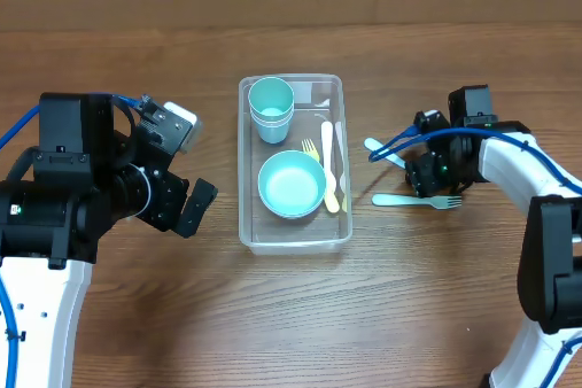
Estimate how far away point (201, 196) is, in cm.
58.1
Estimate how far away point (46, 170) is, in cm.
45.0
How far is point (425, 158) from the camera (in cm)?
86.3
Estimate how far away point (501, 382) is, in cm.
66.5
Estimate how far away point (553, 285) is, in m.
0.50
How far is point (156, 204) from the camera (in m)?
0.57
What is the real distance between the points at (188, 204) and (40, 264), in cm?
20.7
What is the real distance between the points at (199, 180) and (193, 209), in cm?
3.2
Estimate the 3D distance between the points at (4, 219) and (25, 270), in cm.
4.3
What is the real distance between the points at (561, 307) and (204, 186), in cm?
38.2
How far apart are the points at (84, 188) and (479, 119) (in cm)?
55.5
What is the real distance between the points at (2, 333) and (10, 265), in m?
0.05
